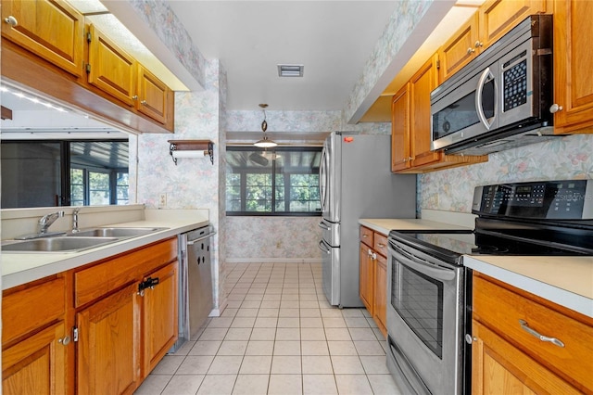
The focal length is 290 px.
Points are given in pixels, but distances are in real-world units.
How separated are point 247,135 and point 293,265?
2.24 metres

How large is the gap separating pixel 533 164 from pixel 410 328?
1.09 m

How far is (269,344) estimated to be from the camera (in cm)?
218

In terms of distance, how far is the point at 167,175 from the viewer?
2684 millimetres

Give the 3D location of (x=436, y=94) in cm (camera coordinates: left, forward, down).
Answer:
(-89, 184, -66)

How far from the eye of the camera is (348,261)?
9.47 ft

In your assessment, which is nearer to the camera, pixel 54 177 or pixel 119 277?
pixel 119 277

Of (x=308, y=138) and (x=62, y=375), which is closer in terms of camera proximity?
(x=62, y=375)

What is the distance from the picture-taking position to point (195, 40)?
2410 mm

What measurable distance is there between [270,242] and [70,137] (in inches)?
124

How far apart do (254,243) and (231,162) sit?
1.49 meters

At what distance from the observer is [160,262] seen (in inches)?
71.7

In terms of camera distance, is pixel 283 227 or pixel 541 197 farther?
pixel 283 227

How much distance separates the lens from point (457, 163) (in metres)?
2.06

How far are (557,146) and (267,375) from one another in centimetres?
202

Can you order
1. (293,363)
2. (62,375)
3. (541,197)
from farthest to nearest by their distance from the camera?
1. (293,363)
2. (541,197)
3. (62,375)

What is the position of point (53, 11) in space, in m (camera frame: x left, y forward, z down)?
(1.14, 1.36, -0.87)

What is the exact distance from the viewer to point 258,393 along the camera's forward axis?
165 centimetres

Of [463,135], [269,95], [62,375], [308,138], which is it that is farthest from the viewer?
[308,138]

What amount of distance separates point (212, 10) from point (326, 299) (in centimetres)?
282

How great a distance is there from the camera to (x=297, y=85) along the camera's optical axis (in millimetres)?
3396

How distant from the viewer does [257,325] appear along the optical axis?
2.50 m

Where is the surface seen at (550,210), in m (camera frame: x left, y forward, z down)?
(-1.10, 1.26, 0.05)
